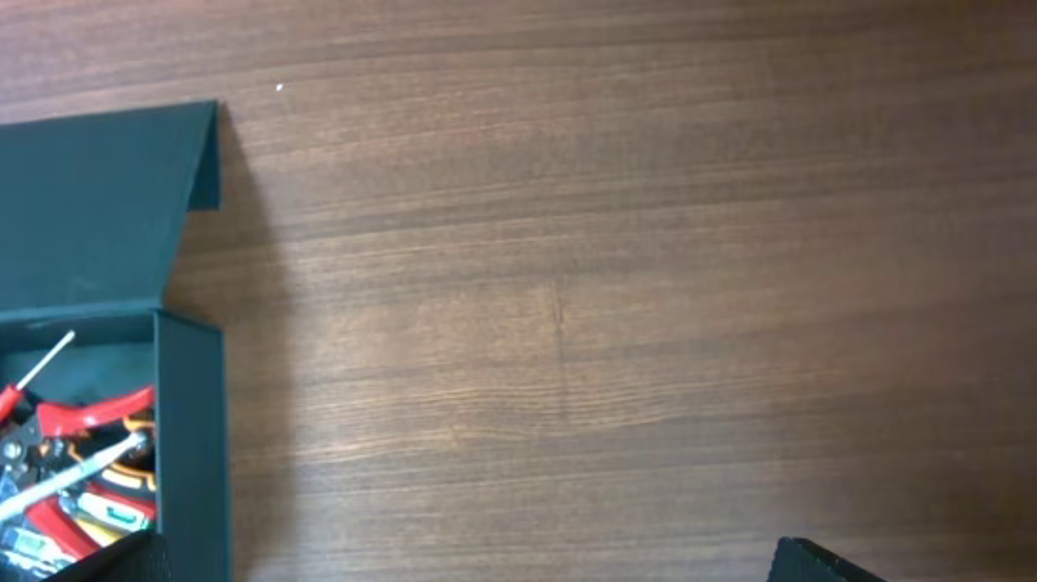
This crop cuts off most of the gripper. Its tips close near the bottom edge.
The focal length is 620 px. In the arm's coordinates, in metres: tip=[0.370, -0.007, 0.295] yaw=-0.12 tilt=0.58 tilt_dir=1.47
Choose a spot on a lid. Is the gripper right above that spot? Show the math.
Lid: at (33, 234)
Going straight down, the gripper lands at: (481, 463)
Gap right in the image ≈ -0.275 m
Gap up in the image ≈ 0.140 m
Image right, in the arm's axes = (cos(yaw), sin(yaw)) = (cos(-0.12), sin(-0.12)) = (0.993, -0.120)
Image up, in the arm's axes = (-sin(yaw), cos(yaw)) = (0.120, 0.993)
Move = gap right * image right + gap up * image up = -0.275 * (0.993, -0.120) + 0.140 * (0.120, 0.993) = (-0.256, 0.172) m
Goal = tip + move = (0.370, -0.007) + (-0.256, 0.172) = (0.114, 0.165) m
Length of the move = sqrt((-0.256)^2 + 0.172^2) = 0.308 m
Lined up (within 0.02 m)? 0.308 >= 0.02, so no
